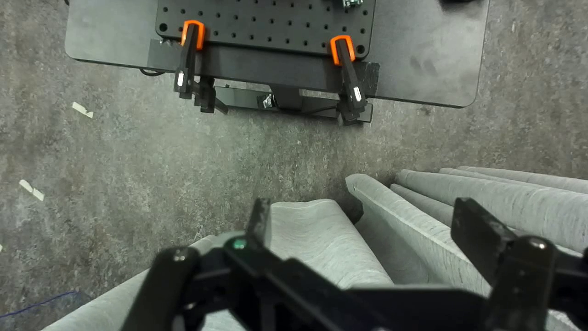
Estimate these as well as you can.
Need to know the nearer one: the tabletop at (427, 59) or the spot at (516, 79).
The tabletop at (427, 59).
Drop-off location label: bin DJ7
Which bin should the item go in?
Bin DJ7
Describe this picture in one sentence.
A view from above shows a dark table with a perforated black plate held by two orange and black clamps, over a mottled grey floor with pale grey draped material below and dark gripper parts at the bottom edge.
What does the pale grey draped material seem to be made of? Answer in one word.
Fabric
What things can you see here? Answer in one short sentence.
I can see a table, a perforated black plate, two clamps, a grey floor, pale draped material, a thin blue cable and dark gripper parts.
